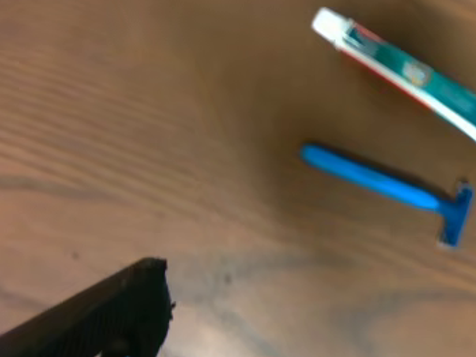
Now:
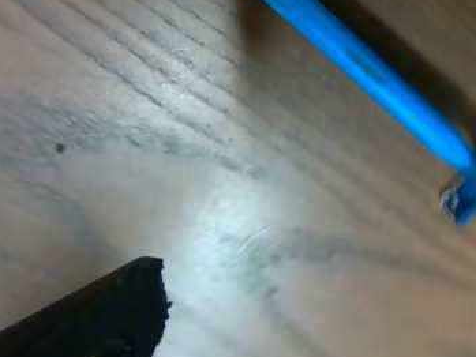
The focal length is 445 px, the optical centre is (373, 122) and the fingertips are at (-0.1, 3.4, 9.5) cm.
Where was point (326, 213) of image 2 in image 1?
[380, 274]
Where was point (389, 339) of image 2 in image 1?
out of view
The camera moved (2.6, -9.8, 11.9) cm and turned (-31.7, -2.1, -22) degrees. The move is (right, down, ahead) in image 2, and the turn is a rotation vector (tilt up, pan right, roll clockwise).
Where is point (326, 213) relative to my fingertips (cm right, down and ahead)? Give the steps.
Same point in image 1: (380, 274)
Lens distortion: small
With the camera's turn undone = (380, 274) rotated by (31.7, 2.1, 22) degrees = (387, 21)
Shift in y = 21 - 213 = -192 px
Pixels from centre = 21 - 122 = -101 px
Depth = (focal length · move down - pixels from centre · move ahead) / shift = (445 · (-9.8) - (-101) · 11.9) / (-192) = (-4361 - (-1201.9)) / (-192) = -3159.1 / (-192) = 16.5 cm
Right of the camera = (x - centre x) · depth / focal length = (326 - 373) · 16.5 / 445 = -1.7 cm
Down from the camera = (y - centre y) · depth / focal length = (213 - 122) · 16.5 / 445 = 3.4 cm
From the fingertips = (right, down, depth) - fingertips = (-1.7, 3.4, 16.5) - (-0.1, 3.4, 9.5) = (-1.6, 0.0, 7.0) cm
Is that point where the fingertips would close? no
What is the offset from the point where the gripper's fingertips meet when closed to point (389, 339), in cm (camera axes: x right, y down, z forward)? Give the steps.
Same point in image 1: out of view, so can't triangulate
Depth by eye ≈ 19.2 cm
Right of the camera = (x - centre x) · depth / focal length = (389 - 373) · 19.2 / 445 = 0.7 cm
Down from the camera = (y - centre y) · depth / focal length = (339 - 122) · 19.2 / 445 = 9.4 cm
From the fingertips = (right, down, depth) - fingertips = (0.7, 9.4, 19.2) - (-0.1, 3.4, 9.5) = (0.8, 6.0, 9.7) cm
Is that point where the fingertips would close? no
